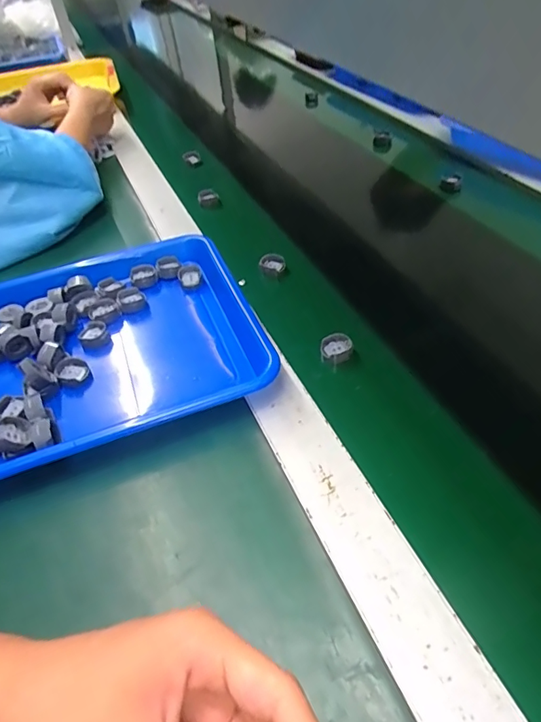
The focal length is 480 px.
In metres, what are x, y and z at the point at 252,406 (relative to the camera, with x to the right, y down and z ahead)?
(-0.015, 0.037, 0.386)

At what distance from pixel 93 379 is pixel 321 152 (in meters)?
1.09

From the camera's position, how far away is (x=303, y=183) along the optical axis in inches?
55.96

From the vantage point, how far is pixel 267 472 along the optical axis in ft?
1.14

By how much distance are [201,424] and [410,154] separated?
1.08 meters

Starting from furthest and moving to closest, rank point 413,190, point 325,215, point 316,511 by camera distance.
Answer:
1. point 325,215
2. point 413,190
3. point 316,511

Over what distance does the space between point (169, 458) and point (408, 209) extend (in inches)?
46.44

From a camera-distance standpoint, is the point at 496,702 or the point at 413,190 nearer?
the point at 496,702

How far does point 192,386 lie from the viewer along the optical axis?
0.41m

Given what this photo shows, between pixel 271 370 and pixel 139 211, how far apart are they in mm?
407

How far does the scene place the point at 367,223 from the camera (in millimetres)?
1425

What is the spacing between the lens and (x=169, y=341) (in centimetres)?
45.3

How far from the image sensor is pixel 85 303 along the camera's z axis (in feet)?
1.61

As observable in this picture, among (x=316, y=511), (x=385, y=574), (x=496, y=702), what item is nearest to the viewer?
(x=496, y=702)

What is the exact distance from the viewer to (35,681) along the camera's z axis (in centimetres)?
18.2

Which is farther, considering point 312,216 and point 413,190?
point 312,216

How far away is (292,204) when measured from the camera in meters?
1.48

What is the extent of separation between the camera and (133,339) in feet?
1.52

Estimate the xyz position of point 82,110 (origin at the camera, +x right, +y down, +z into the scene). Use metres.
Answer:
(-0.281, -0.375, 0.711)

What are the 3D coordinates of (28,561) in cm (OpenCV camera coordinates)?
(-16.7, 13.8, 32.8)

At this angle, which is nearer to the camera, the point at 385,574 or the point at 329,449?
the point at 385,574

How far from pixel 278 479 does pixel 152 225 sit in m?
0.41

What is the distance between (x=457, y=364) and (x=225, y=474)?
122.0 centimetres
